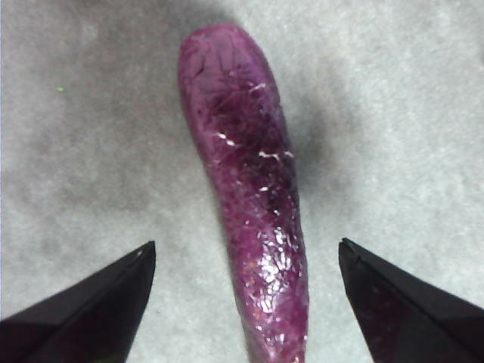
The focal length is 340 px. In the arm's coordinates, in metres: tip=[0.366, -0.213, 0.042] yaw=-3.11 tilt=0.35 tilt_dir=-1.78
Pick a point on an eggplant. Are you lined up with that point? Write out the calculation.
Eggplant: at (254, 203)
Spot straight below the gripper: (247, 251)
Offset right in the image ≈ 0.003 m
Offset up in the image ≈ 0.019 m
Image right, in the arm's axes = (cos(yaw), sin(yaw)) = (cos(-3.11), sin(-3.11)) = (-1.000, -0.032)
Image up, in the arm's axes = (-sin(yaw), cos(yaw)) = (0.032, -1.000)
Move = offset right · image right + offset up · image up = 0.003 · (-1.000, -0.032) + 0.019 · (0.032, -1.000) = (-0.002, -0.019) m
Goal = tip + move = (0.366, -0.213) + (-0.002, -0.019) = (0.364, -0.232) m
Length of the move = √((-0.002)² + (-0.019)²) = 0.019 m
Lined up (within 0.02 m)? 0.019 < 0.02, so yes
